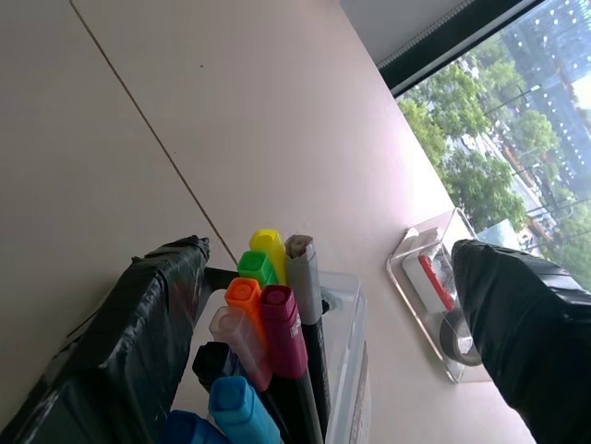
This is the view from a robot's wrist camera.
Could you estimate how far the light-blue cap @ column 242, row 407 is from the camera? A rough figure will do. Roughly 92 millimeters from the viewpoint.
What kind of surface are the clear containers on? They are on a plain, pale surface beside a window.
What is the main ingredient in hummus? Chickpeas
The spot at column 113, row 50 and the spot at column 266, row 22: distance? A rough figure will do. 192 millimeters or so.
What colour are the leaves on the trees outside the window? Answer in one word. Green
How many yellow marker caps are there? There is one yellow marker cap.
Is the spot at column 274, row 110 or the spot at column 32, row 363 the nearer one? It looks like the spot at column 32, row 363 is nearer.
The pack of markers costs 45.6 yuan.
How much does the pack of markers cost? 45.6 yuan
